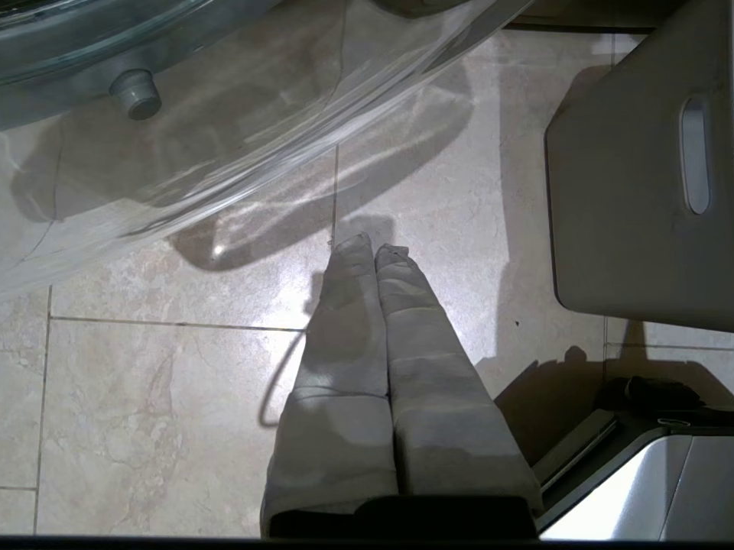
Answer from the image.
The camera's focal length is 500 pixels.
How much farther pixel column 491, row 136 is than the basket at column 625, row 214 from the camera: 7.0 inches.
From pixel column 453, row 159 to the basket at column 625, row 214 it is 9.0 inches.
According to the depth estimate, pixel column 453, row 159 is 24.9 inches from the camera.
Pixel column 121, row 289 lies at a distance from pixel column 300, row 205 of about 9.6 inches.
